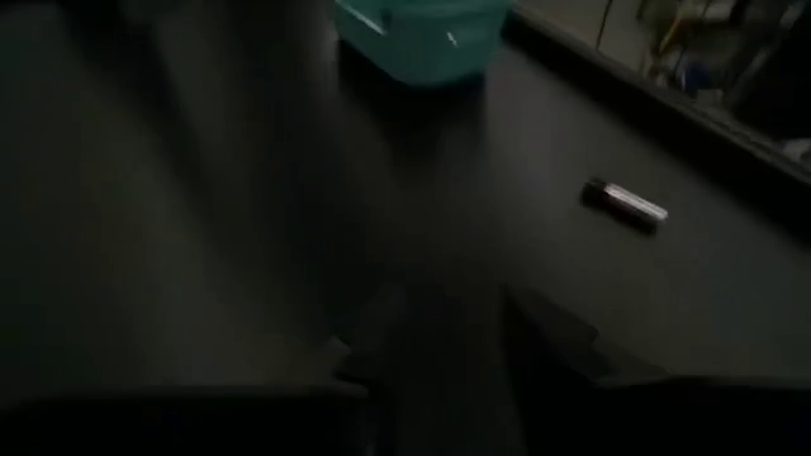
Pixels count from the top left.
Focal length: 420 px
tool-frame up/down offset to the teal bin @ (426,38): up by 7.9 cm
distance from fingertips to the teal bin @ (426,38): 21.9 cm
